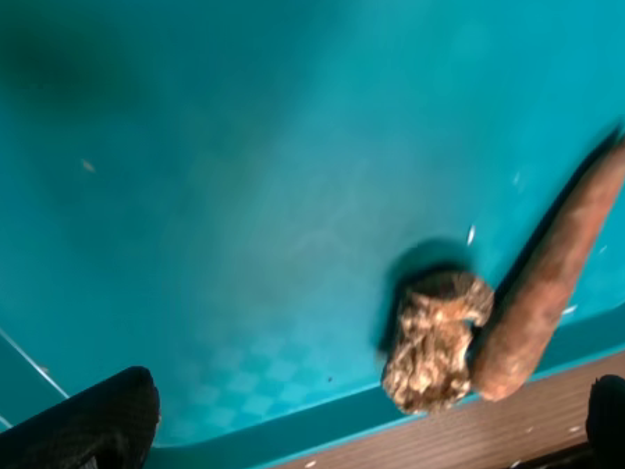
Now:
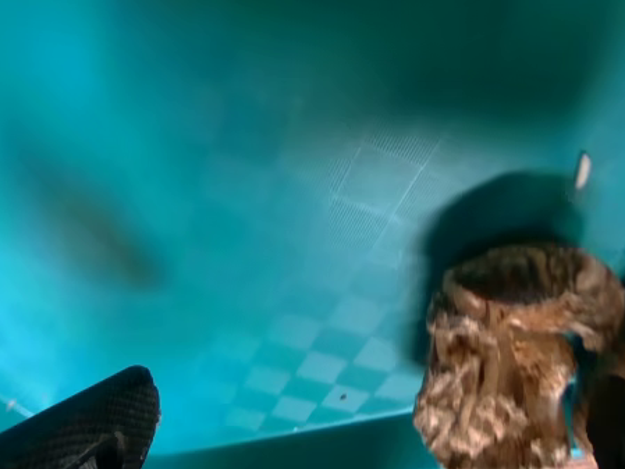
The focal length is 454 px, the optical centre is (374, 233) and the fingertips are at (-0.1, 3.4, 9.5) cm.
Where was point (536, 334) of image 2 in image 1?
[450, 321]
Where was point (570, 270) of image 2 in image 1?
[468, 282]
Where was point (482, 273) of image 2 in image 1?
[426, 286]
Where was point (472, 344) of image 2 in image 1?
[419, 328]
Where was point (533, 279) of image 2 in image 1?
[452, 287]
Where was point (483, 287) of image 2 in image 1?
[428, 293]
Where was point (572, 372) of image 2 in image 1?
[469, 340]
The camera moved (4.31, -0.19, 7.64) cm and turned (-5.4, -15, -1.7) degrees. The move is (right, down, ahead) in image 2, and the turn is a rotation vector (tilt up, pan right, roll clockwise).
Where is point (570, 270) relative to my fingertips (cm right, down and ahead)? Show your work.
Match in image 1: (468, 282)
Lens distortion: small
With the camera's turn undone = (468, 282) rotated by (5.4, 15, 1.7) degrees = (600, 246)
Shift in x = 600 − 570 = 30 px
Pixels from centre = 600 − 374 = 226 px
Depth = (focal length × move right − pixels from centre × move ahead) ÷ shift = (454 × 4.31 − 226 × 7.64) ÷ 30 = (1956.74 − 1726.64) ÷ 30 = 230.1 ÷ 30 = 7.7 cm
Right of the camera = (x − centre x) × depth ÷ focal length = (570 − 374) × 7.7 ÷ 454 = 3.3 cm
Down from the camera = (y − centre y) × depth ÷ focal length = (270 − 233) × 7.7 ÷ 454 = 0.6 cm
Offset = (right, down, depth) − fingertips = (3.3, 0.6, 7.7) − (-0.1, 3.4, 9.5) = (3.4, -2.8, -1.8) cm
Is that point where the fingertips would close? no
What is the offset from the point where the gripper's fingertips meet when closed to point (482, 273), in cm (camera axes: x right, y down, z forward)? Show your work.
Match in image 1: (426, 286)
Lens distortion: small
With the camera's turn undone = (426, 286) rotated by (5.4, 15, 1.7) degrees = (551, 248)
Shift in x = 551 − 482 = 69 px
Pixels from centre = 551 − 374 = 177 px
Depth = (focal length × move right − pixels from centre × move ahead) ÷ shift = (454 × 4.31 − 177 × 7.64) ÷ 69 = (1956.74 − 1352.28) ÷ 69 = 604.46 ÷ 69 = 8.8 cm
Right of the camera = (x − centre x) × depth ÷ focal length = (482 − 374) × 8.8 ÷ 454 = 2.1 cm
Down from the camera = (y − centre y) × depth ÷ focal length = (273 − 233) × 8.8 ÷ 454 = 0.8 cm
Offset = (right, down, depth) − fingertips = (2.1, 0.8, 8.8) − (-0.1, 3.4, 9.5) = (2.2, -2.6, -0.7) cm
Is that point where the fingertips would close? no
